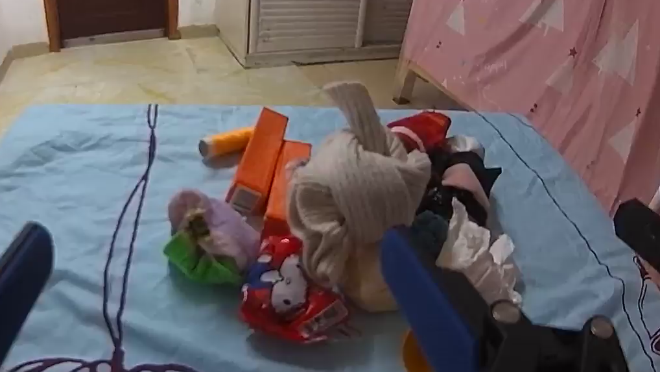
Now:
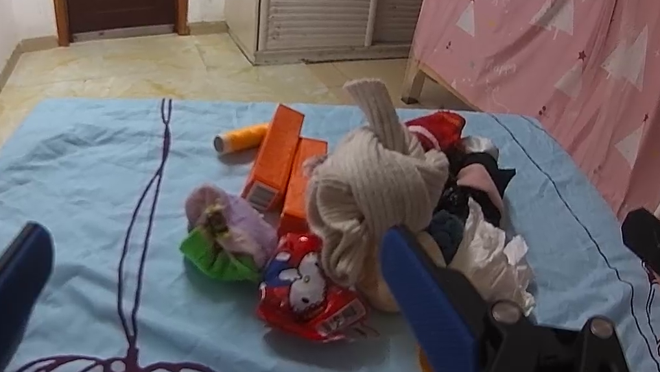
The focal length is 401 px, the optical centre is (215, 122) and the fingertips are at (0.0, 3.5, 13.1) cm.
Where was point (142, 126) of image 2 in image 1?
[128, 132]
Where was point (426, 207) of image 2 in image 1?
[407, 208]
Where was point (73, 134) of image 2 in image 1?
[59, 140]
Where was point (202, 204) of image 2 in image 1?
[184, 208]
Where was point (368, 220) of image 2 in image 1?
[349, 221]
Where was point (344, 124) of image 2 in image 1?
[330, 126]
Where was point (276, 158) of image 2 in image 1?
[259, 161]
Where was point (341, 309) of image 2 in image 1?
[323, 310]
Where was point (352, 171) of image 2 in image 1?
[331, 173]
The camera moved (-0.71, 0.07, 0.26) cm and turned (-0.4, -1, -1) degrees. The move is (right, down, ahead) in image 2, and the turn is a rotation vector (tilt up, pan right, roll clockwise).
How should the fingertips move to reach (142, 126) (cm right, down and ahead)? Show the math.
In image 1: (128, 132)
Lens distortion: small
With the camera's turn undone = (128, 132) rotated by (0.4, 1, 1) degrees = (135, 128)
Parallax in x = 135 − 142 = -7 px, too small to triangulate
Depth by eye ≈ 35.7 cm
Right of the camera = (x − centre x) × depth / focal length = (142 − 215) × 35.7 / 401 = -6.5 cm
Down from the camera = (y − centre y) × depth / focal length = (126 − 122) × 35.7 / 401 = 0.4 cm
Offset = (right, down, depth) − fingertips = (-6.5, 0.4, 35.7) − (0.0, 3.5, 13.1) = (-6.5, -3.1, 22.6) cm
Between the fingers? no
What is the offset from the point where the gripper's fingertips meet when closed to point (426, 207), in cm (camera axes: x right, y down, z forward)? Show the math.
In image 1: (407, 208)
Lens distortion: too large to triangulate
Depth by eye ≈ 18.1 cm
Right of the camera ≈ 10.7 cm
Down from the camera ≈ 4.3 cm
Offset = (right, down, depth) − fingertips = (10.7, 4.3, 18.1) − (0.0, 3.5, 13.1) = (10.7, 0.8, 5.0) cm
Between the fingers? no
